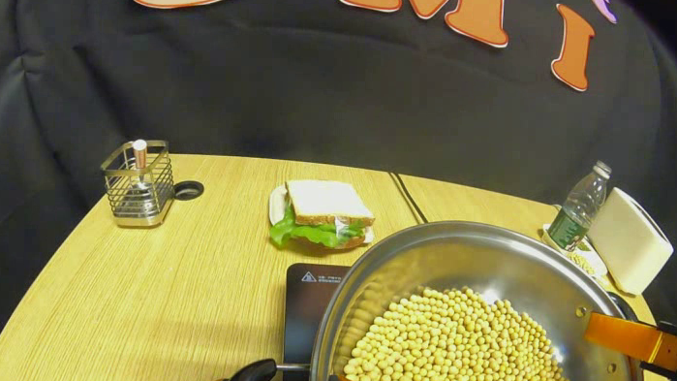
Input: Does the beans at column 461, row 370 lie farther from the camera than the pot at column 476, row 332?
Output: nope
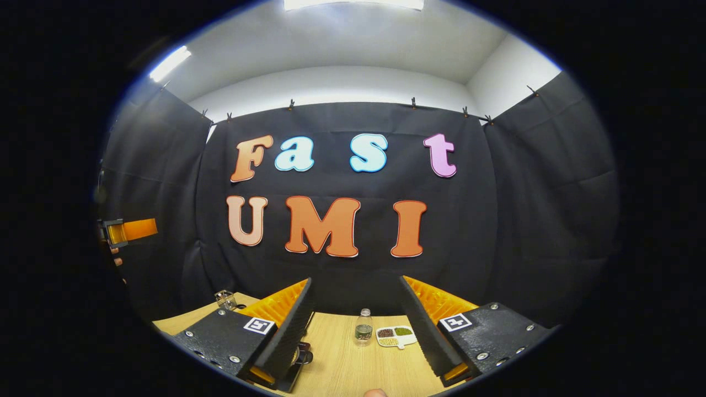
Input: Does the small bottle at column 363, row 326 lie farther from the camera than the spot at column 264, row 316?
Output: yep
